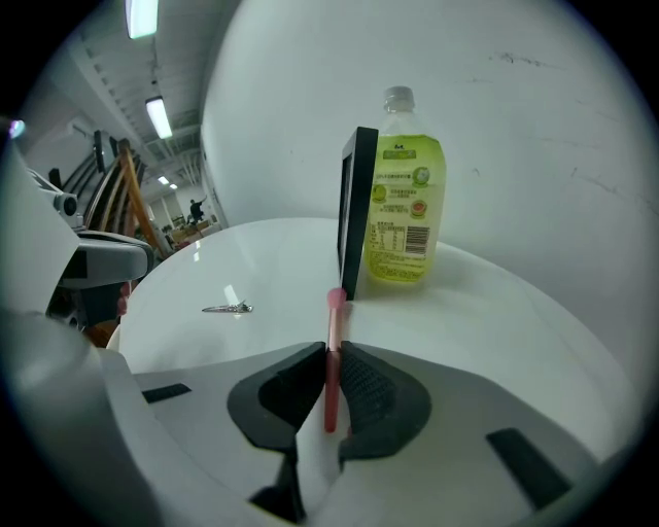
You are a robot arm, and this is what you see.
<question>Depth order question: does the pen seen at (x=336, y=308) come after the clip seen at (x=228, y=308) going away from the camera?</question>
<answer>No.</answer>
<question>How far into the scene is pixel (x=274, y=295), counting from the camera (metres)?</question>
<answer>0.191</answer>
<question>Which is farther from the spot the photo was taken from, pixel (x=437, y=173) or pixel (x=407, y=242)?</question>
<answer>pixel (x=407, y=242)</answer>
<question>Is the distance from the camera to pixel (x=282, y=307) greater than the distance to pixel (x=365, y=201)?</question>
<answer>Yes.</answer>
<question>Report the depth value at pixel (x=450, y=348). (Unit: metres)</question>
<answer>0.103</answer>
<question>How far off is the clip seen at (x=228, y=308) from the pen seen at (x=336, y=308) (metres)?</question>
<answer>0.147</answer>
